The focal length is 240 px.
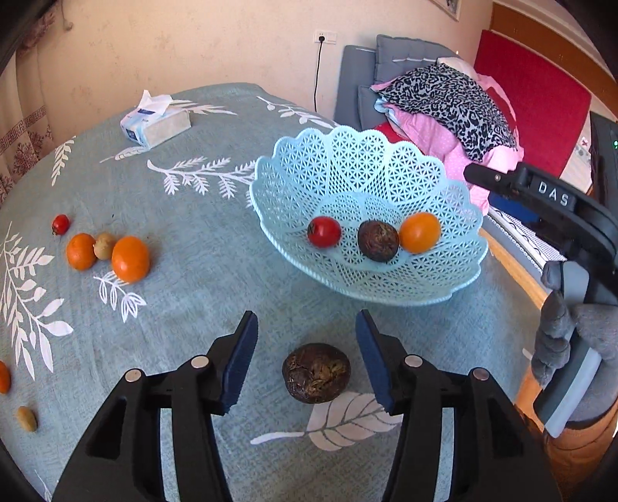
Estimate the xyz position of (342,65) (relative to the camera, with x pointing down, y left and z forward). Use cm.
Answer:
(-124.7, -23.6, 118.1)

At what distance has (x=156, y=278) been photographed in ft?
0.573

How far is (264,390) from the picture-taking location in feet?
0.437

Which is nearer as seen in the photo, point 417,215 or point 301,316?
point 301,316

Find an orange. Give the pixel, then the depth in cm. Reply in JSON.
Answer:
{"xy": [419, 233], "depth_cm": 19.3}

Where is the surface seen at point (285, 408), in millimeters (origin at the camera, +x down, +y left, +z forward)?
(98, 13, 129)

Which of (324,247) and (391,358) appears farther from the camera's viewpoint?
(324,247)

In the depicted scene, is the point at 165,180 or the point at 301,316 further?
the point at 165,180

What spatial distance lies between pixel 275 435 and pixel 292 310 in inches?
3.59

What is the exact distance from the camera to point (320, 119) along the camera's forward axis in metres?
0.374

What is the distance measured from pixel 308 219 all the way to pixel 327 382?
0.500ft

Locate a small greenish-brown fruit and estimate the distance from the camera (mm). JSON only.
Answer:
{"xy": [104, 245], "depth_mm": 165}

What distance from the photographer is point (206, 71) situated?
0.816 meters

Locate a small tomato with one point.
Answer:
(60, 224)

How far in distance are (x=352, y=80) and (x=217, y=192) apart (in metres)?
1.475

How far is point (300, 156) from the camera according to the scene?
0.237m

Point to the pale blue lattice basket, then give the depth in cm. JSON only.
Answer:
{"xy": [386, 162], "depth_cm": 25.6}

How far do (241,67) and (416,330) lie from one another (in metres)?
1.324

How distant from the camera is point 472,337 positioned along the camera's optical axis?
157mm

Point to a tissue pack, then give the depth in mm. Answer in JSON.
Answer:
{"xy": [154, 122], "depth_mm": 272}

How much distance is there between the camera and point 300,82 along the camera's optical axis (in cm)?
116.0

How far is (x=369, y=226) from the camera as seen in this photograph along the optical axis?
20.0 centimetres

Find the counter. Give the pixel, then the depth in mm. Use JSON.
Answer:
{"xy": [200, 270], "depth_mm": 185}
